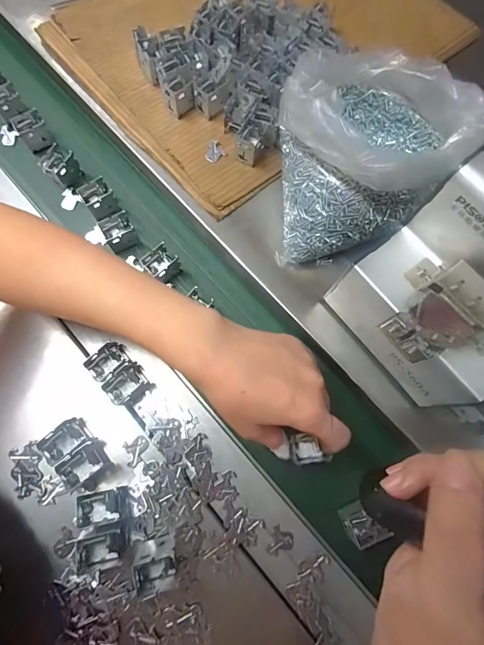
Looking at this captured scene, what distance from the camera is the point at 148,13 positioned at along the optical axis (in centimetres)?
40.1

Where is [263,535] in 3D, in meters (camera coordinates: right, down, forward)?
(0.017, 0.173, 0.298)

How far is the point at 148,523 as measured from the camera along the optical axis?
0.285 m

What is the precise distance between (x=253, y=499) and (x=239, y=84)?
0.391 metres

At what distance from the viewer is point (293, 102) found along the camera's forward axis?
0.272m

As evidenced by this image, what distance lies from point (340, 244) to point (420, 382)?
5.23 inches

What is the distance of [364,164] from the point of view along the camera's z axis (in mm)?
251

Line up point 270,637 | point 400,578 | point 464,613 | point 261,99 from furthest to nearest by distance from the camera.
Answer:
point 270,637 → point 261,99 → point 400,578 → point 464,613

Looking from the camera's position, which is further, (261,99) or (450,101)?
(261,99)

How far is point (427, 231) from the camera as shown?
9.65 inches

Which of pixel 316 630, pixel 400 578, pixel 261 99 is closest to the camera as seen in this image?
pixel 400 578

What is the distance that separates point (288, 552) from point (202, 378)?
0.570 feet

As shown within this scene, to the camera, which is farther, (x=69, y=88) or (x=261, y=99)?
(x=69, y=88)

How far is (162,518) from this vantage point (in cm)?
28.7

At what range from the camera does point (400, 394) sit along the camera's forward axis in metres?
0.295

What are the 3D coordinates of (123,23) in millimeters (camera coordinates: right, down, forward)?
(-137, -347, 386)

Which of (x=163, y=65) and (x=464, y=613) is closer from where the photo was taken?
(x=464, y=613)

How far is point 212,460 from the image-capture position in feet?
1.015

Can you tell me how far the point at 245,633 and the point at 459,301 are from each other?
47.7cm

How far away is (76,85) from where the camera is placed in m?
0.373

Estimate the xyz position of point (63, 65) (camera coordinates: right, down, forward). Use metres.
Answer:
(-0.199, -0.287, 0.374)

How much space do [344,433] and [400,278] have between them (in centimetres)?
12.3

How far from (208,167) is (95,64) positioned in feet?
0.591
